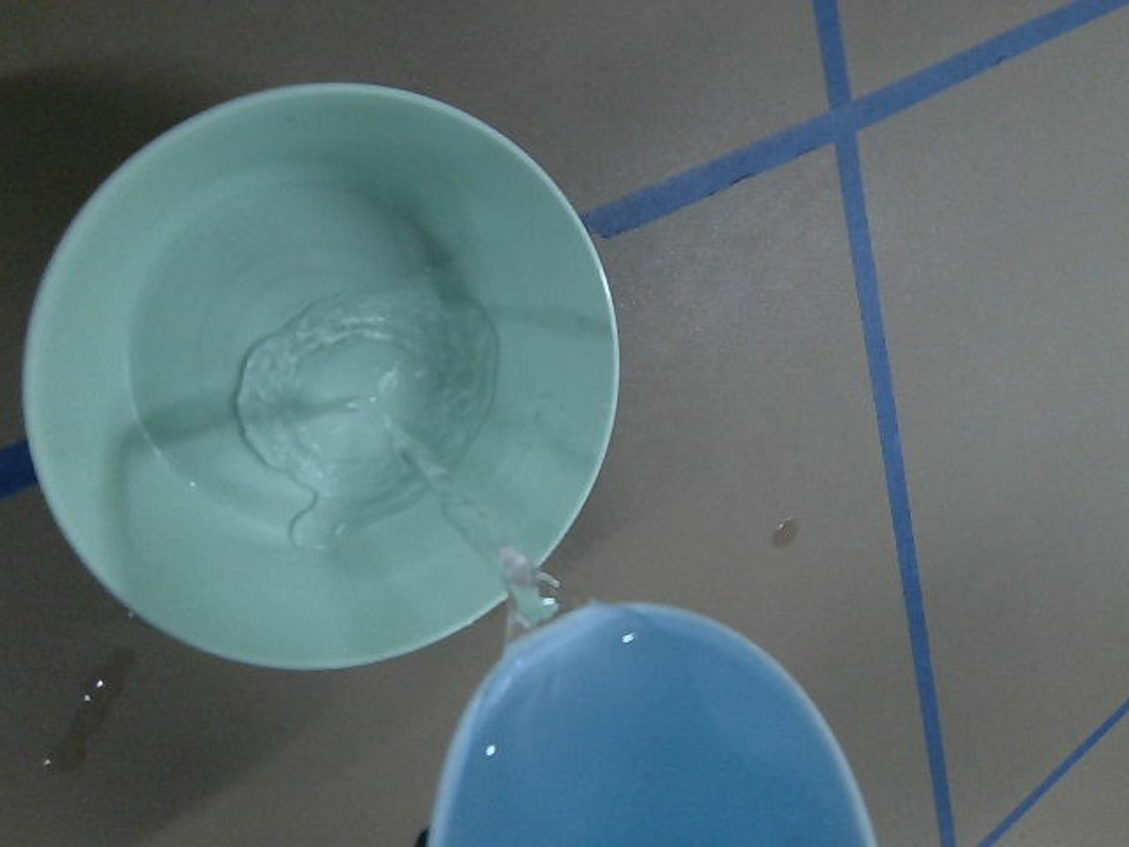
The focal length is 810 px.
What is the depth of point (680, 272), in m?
0.253
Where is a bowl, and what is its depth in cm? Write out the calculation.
Position in the image: (179, 230)
Opposite edges: (23, 377), (618, 377)
Size in the image = 618 - 23 = 595 px
Physical size ≈ 12.0 cm
Depth = focal length * physical size / size in the image = 810 * 12.0 / 595 = 16.3 cm
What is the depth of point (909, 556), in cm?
34.1
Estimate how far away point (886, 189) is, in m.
0.287
